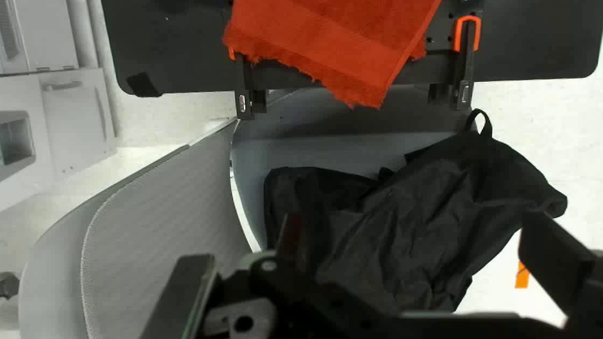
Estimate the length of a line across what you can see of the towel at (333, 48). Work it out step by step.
Real size ≈ 22.5 cm
Endpoints: (228, 48), (424, 48)
Apparent size = 424 − 228 = 196 px
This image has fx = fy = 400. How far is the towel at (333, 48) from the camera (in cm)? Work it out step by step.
Distance = focal length × real size / apparent size = 400 × 22.5 / 196 = 45.9 cm
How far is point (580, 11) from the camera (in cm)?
47.5
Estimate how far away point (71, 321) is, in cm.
37.1
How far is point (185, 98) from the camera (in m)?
1.203
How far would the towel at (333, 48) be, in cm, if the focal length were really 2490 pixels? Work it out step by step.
Distance = focal length × real size / apparent size = 2490 × 22.5 / 196 = 285.8 cm
